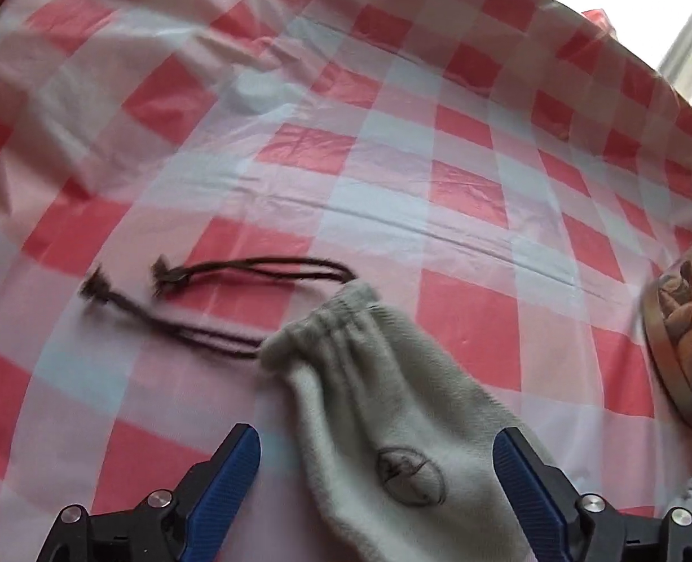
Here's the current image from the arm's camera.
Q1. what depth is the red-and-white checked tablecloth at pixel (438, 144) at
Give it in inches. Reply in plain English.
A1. That's 10.1 in.

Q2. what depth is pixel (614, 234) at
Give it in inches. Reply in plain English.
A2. That's 9.7 in.

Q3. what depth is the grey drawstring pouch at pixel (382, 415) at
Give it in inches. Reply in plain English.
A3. That's 4.3 in.

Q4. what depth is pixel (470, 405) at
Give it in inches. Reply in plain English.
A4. That's 4.8 in.

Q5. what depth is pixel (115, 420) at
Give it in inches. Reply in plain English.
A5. That's 4.3 in.

